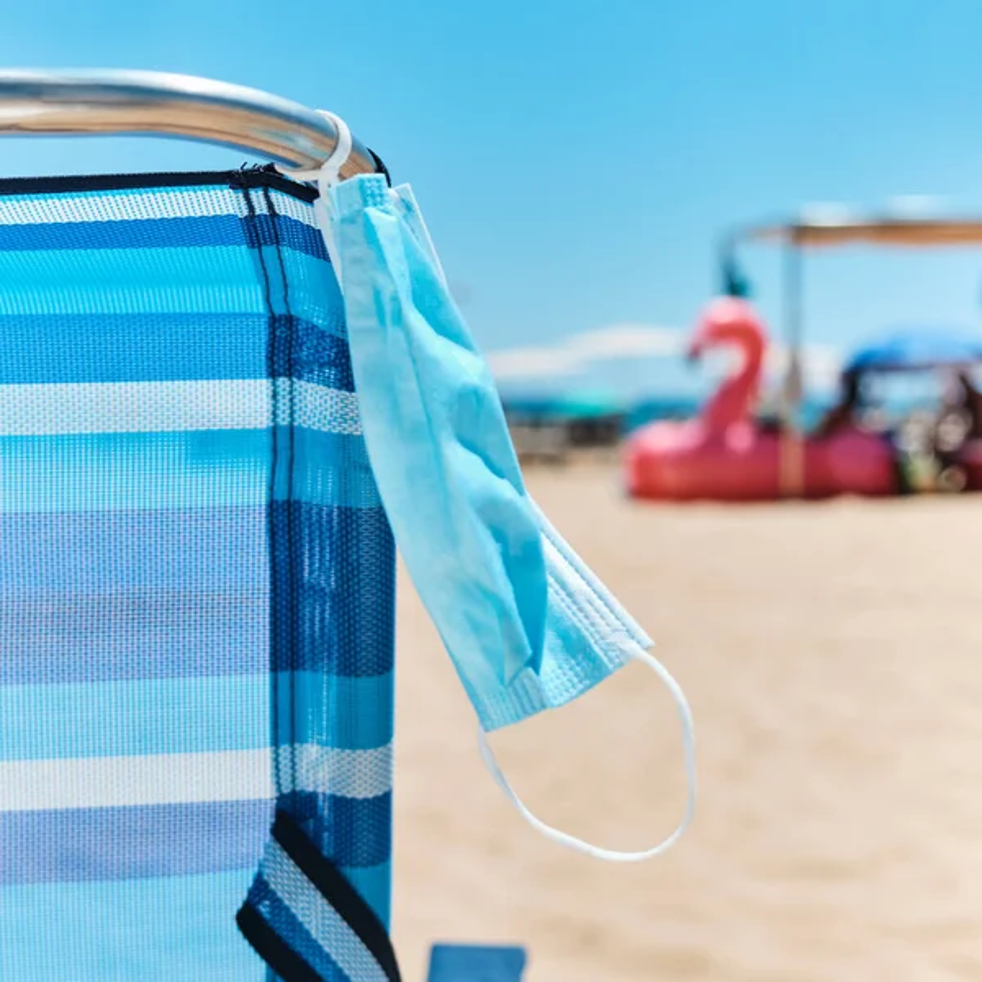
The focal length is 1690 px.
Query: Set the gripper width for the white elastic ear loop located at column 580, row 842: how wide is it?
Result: approx. 6.0 centimetres
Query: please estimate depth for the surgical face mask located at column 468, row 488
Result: approx. 50.3 centimetres
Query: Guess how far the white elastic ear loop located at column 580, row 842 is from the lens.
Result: approx. 49.3 centimetres
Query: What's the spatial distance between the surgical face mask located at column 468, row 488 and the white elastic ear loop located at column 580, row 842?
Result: approx. 10.8 centimetres
